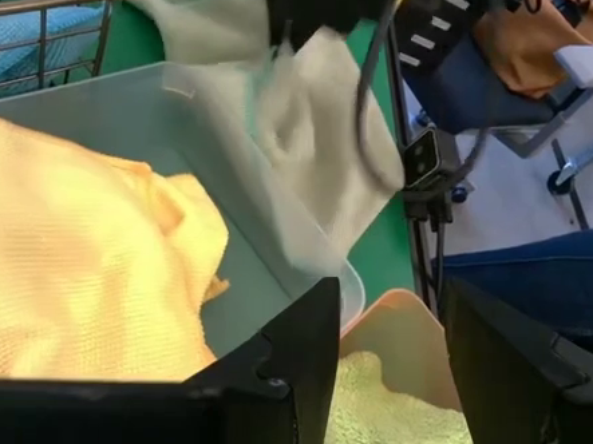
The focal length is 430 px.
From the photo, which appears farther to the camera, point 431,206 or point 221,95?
point 431,206

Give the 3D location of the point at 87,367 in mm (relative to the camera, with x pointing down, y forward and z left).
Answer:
(49, 151, 69)

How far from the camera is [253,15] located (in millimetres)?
345

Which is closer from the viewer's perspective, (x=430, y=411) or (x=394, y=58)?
(x=430, y=411)

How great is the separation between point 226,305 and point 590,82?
944 mm

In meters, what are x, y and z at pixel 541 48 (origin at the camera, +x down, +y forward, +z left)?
(-0.449, 1.057, -0.633)

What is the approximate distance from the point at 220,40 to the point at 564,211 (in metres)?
2.220

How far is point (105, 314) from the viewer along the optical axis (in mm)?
163

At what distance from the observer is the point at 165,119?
0.291 m

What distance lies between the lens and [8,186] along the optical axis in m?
0.156

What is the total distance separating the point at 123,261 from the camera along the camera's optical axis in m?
0.175

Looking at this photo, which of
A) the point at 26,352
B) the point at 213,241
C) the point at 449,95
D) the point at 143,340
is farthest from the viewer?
the point at 449,95

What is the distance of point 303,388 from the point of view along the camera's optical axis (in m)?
0.065

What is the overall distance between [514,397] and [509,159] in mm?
2270

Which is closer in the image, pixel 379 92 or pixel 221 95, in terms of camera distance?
pixel 221 95

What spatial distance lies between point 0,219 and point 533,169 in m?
2.377

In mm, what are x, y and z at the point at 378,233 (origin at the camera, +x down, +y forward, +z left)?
(10, 365, -70)

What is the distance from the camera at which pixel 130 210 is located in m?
0.185

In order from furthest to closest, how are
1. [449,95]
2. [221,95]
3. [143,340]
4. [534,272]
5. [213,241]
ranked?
[449,95]
[534,272]
[221,95]
[213,241]
[143,340]

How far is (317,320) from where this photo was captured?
0.261 feet

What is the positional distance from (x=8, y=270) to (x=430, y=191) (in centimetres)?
30.6

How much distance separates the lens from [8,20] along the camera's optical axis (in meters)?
0.200

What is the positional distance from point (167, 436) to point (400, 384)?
10.43 inches
